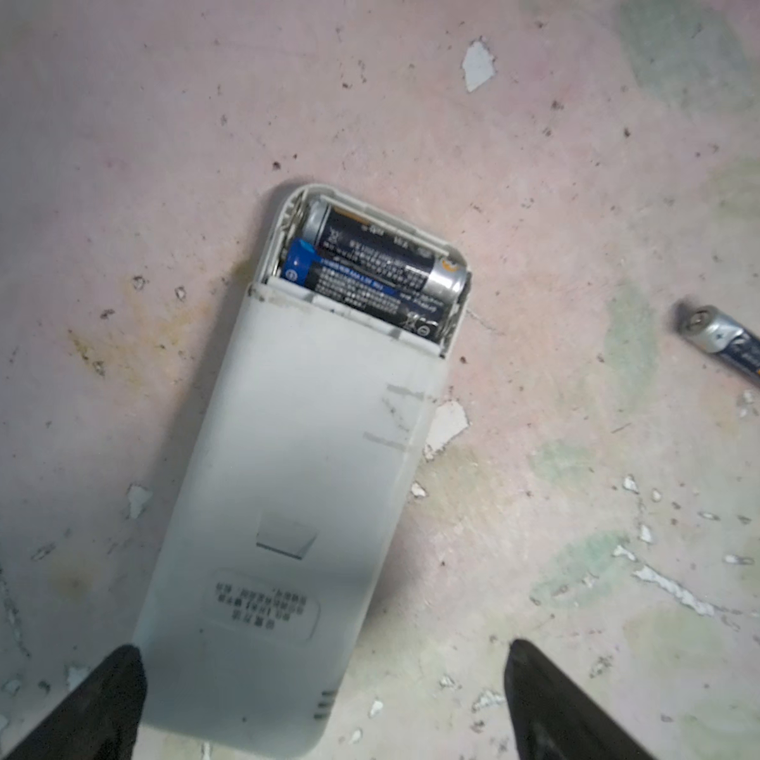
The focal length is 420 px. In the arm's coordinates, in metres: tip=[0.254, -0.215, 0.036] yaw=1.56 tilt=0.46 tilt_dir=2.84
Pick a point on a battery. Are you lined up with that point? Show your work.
Battery: pixel (710, 328)
Spot straight below the gripper: (309, 632)
Error right in the image ≈ 0.118 m
Error up in the image ≈ 0.073 m
Image right, in the arm's axes = (cos(yaw), sin(yaw)) = (cos(1.56), sin(1.56)) = (0.011, 1.000)
Image up, in the arm's axes = (-sin(yaw), cos(yaw)) = (-1.000, 0.011)
Move = error right × image right + error up × image up = 0.118 × (0.011, 1.000) + 0.073 × (-1.000, 0.011) = (-0.072, 0.119) m
New position = tip + move = (0.254, -0.215) + (-0.072, 0.119) = (0.182, -0.096) m
Length of the move = √((-0.072)² + 0.119²) = 0.139 m
Lined up (within 0.02 m)? 0.139 ≥ 0.02, so no
